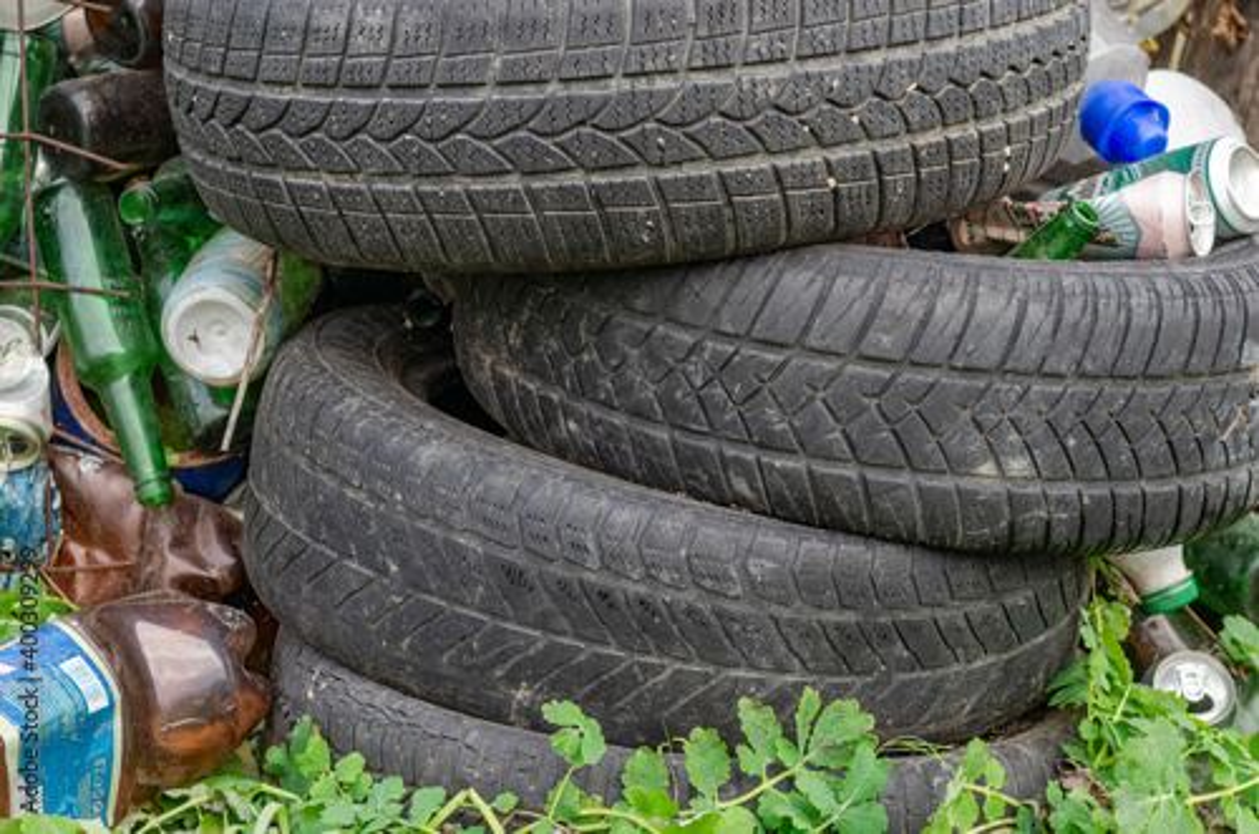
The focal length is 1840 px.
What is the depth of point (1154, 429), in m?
1.114
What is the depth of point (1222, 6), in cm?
182.1
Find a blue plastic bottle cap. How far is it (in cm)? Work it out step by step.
Position in the image: (1124, 122)
Endpoints: (1083, 99), (1167, 147)
Span in the image = √((1167 − 1083)² + (147 − 99)²) = 97 px
Actual span ≈ 7.3 cm
Depth = focal length × actual span ÷ span in the image = 1840 × 7.3 ÷ 97 = 138.5 cm
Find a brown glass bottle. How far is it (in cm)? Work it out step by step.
Position in the image: (107, 122)
Endpoints: (41, 129), (169, 114)
Span in the image = √((169 − 41)² + (129 − 114)²) = 129 px
Actual span ≈ 9.6 cm
Depth = focal length × actual span ÷ span in the image = 1840 × 9.6 ÷ 129 = 136.9 cm
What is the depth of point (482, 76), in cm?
109.7
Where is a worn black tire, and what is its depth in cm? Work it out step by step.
Position in the image: (603, 573)
Endpoints: (255, 482), (1048, 679)
Span in the image = √((1048 − 255)² + (679 − 482)²) = 817 px
Actual span ≈ 50.7 cm
Depth = focal length × actual span ÷ span in the image = 1840 × 50.7 ÷ 817 = 114.2 cm
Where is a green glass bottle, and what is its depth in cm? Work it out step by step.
Position in the image: (107, 321)
Endpoints: (64, 182), (159, 502)
Span in the image = √((159 − 64)² + (502 − 182)²) = 334 px
Actual span ≈ 25.4 cm
Depth = focal length × actual span ÷ span in the image = 1840 × 25.4 ÷ 334 = 139.9 cm
